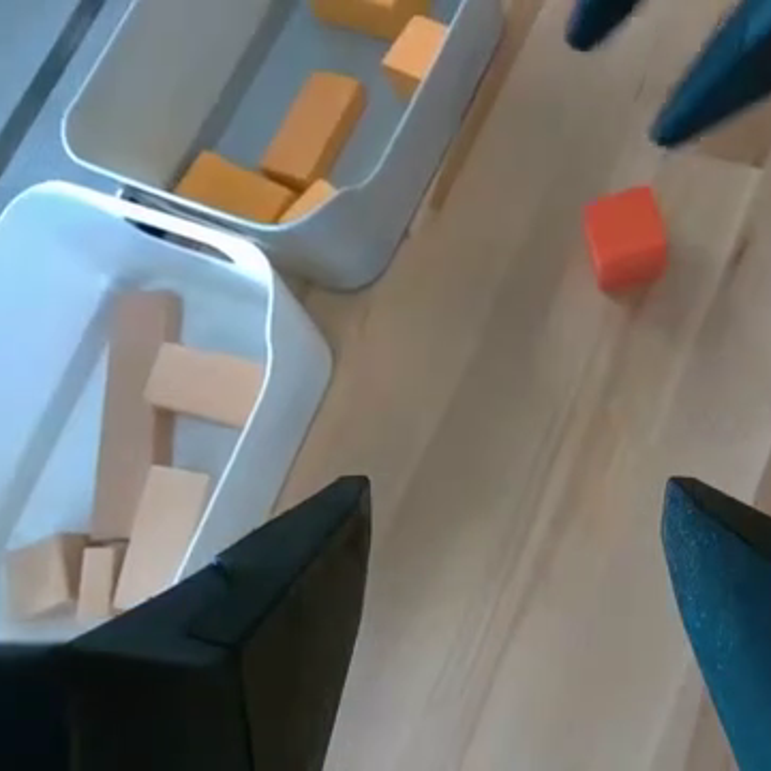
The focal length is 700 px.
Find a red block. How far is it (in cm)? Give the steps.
Location: (624, 225)
Endpoints: (615, 194), (638, 283)
Size in the image = sqrt((638 - 615)^2 + (283 - 194)^2) = 92 px
Physical size: about 4.0 cm
Distance from the camera = focal length * physical size / size in the image = 700 * 4.0 / 92 = 30.4 cm
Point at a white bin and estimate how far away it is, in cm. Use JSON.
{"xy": [206, 65], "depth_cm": 35.7}
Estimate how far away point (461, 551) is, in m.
0.297
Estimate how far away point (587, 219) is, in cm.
29.3
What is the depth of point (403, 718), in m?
0.283
